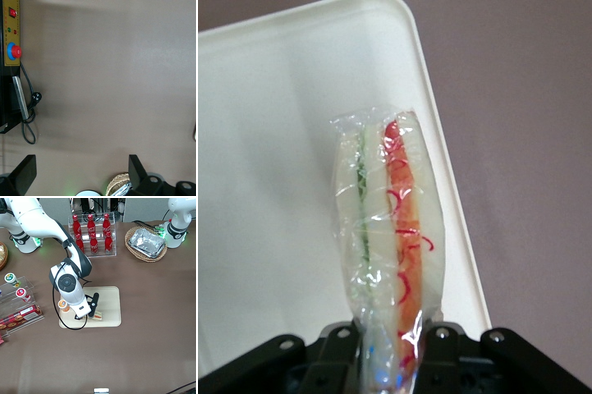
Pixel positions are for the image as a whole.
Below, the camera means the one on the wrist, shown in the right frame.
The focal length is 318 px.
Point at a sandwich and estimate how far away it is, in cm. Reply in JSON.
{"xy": [385, 238], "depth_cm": 13.4}
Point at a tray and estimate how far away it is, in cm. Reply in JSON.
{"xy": [248, 164], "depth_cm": 27.0}
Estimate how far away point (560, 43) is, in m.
0.27
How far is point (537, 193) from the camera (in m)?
0.28
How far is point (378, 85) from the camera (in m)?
0.27
